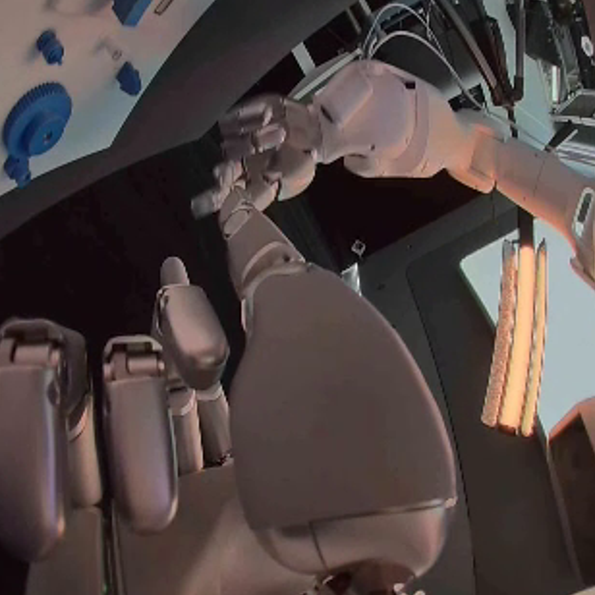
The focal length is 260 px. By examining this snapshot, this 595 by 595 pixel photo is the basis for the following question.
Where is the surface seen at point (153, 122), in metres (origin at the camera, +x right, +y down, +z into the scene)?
(-0.219, -0.231, 0.337)

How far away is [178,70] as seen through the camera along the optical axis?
26.2cm

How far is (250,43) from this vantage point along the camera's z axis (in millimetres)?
344

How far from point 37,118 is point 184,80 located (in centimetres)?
24.2

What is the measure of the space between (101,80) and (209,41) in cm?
15.8

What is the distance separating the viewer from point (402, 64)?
3.727 feet

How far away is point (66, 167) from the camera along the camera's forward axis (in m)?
0.22

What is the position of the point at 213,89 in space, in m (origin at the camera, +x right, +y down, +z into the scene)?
(-0.146, -0.322, 0.420)

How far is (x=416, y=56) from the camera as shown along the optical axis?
1.08 meters

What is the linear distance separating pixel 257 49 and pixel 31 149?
408mm

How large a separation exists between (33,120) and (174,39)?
0.519 ft

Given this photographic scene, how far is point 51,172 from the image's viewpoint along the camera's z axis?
19.4cm

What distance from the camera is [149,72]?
213mm

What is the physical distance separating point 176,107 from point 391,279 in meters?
2.37

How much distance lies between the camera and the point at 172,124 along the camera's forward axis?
1.351ft

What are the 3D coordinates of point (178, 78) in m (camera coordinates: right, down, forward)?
(-0.149, -0.243, 0.280)

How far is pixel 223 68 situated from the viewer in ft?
1.19

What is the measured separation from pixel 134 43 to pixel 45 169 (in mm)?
144
